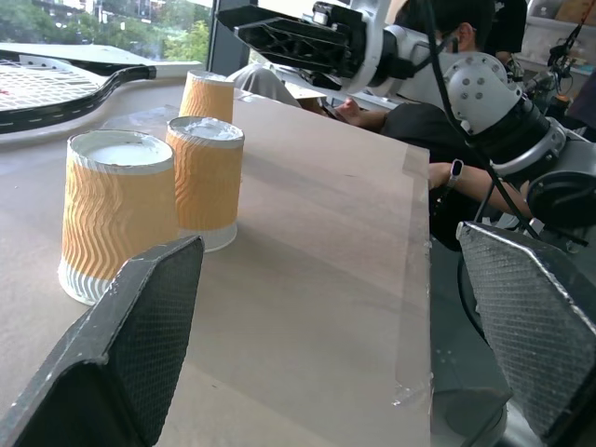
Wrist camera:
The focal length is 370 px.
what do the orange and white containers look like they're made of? Paper or cardboard
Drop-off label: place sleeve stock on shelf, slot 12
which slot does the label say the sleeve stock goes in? The label says slot 12.
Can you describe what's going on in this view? Three upside-down paper cups with orange rippled sleeves stand on a table, with part of a racket lying behind them. Two dark textured gripper fingers frame the near edge of the view. A white and black robot arm is at the upper right, with someone seated behind it and a window at the upper left.
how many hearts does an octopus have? An octopus has three hearts.
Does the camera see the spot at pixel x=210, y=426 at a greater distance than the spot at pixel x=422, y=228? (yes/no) no
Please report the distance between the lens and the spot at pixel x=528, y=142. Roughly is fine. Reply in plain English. In camera coordinates, the spot at pixel x=528, y=142 has a depth of 323mm.
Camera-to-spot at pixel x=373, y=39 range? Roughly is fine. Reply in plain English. The depth of the spot at pixel x=373, y=39 is 290mm.
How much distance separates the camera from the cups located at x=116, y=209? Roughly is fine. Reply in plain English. From the viewpoint of this photo, the cups located at x=116, y=209 are 191mm away.
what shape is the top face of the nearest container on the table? Round
